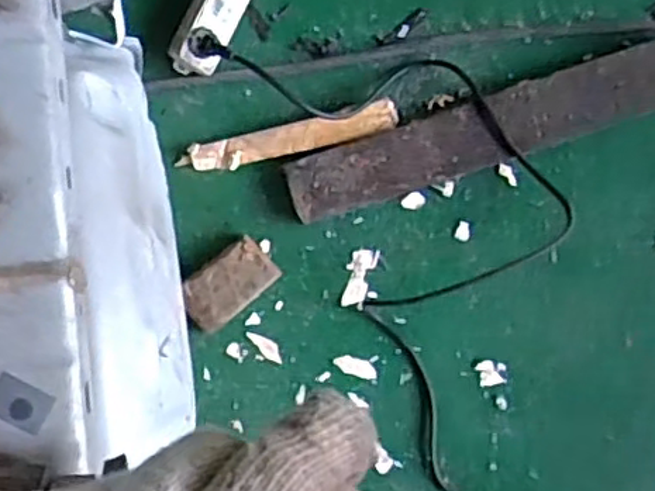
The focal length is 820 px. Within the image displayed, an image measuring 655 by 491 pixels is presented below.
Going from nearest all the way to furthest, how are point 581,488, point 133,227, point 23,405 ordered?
point 23,405 < point 133,227 < point 581,488

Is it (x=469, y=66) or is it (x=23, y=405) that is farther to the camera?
(x=469, y=66)

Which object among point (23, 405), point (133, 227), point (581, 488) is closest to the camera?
point (23, 405)

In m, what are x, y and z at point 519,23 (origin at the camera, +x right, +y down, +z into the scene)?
(0.226, -0.263, 0.989)

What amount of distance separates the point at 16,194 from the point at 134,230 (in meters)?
0.18

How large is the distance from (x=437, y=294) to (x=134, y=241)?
1.389ft

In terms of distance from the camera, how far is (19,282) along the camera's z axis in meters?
0.47

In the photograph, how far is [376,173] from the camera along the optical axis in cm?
94.9

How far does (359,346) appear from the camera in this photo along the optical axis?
96.0cm

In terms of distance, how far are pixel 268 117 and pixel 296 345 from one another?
27.1 centimetres

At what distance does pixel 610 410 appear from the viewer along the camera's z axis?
3.157ft

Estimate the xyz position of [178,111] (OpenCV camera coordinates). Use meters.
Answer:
(-0.178, -0.159, 0.977)

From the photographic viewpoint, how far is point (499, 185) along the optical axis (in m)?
0.97

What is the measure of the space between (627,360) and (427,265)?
261 millimetres

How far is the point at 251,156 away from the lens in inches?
38.26

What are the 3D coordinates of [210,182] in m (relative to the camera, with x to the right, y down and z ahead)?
(-0.139, -0.075, 0.976)

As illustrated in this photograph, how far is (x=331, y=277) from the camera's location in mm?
970

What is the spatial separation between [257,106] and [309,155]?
0.09 metres

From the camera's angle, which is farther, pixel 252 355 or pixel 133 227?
pixel 252 355

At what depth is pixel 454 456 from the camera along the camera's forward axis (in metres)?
0.94

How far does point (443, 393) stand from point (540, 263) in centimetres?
18.6

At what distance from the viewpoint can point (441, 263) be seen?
0.96 metres

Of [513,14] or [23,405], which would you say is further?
[513,14]
